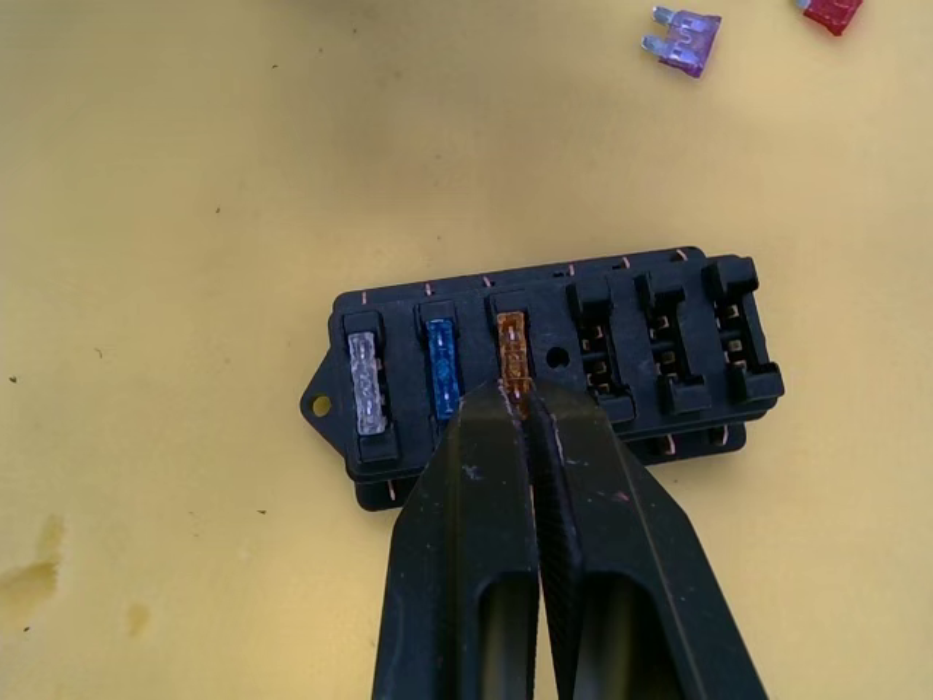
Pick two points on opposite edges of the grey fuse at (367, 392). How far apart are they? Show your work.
Physical size ≈ 2.0 cm
Opposite edges: (361, 332), (372, 433)
Size in the image = √((372 − 361)² + (433 − 332)²) = 102 px
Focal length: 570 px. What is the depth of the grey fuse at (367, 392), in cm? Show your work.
Distance = focal length × physical size ÷ size in the image = 570 × 2.0 ÷ 102 = 11.2 cm
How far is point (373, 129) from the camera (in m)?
0.150
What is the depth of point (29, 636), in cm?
12.1
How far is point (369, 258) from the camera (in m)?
0.144
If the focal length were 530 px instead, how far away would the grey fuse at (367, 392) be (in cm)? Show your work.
Distance = focal length × physical size ÷ size in the image = 530 × 2.0 ÷ 102 = 10.4 cm
